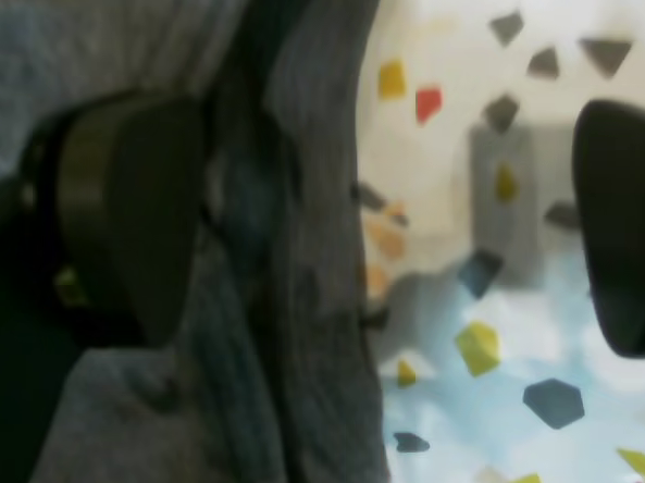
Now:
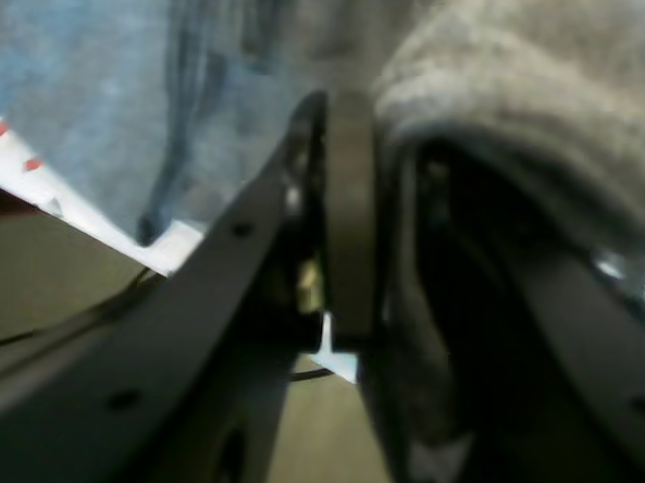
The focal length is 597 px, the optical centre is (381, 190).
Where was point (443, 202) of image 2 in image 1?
moved
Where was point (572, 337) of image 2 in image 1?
on the gripper
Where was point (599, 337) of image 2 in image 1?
on the gripper
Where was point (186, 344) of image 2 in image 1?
on the gripper
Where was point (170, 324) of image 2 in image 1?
on the gripper
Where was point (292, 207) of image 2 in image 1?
on the gripper
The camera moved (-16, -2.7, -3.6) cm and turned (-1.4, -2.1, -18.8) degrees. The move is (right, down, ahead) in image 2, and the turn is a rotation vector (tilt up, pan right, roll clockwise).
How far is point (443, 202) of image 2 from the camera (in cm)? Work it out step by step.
Match in image 1: it moved, so can't triangulate
Estimated depth ~ 9.1 cm
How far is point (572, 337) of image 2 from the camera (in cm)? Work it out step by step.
Match in image 1: it moves with the camera, so can't triangulate
Estimated depth ~ 6.5 cm
